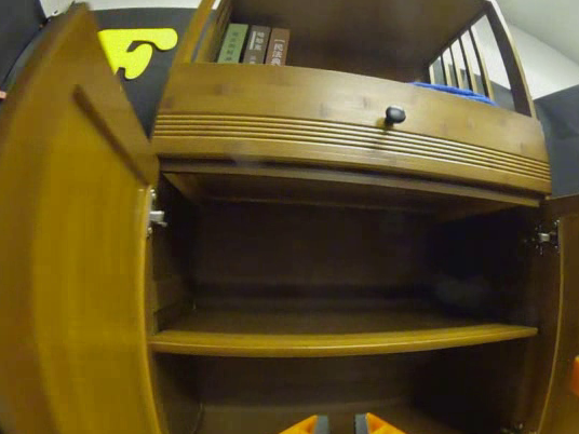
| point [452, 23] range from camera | 681 millimetres. |
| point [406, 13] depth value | 680 millimetres. |
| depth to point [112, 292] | 249 millimetres. |
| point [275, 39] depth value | 683 millimetres. |
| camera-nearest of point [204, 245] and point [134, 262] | Point [134, 262]. |
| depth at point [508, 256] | 507 millimetres. |
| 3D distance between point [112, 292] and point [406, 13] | 875 millimetres. |
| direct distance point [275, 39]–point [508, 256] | 695 millimetres. |
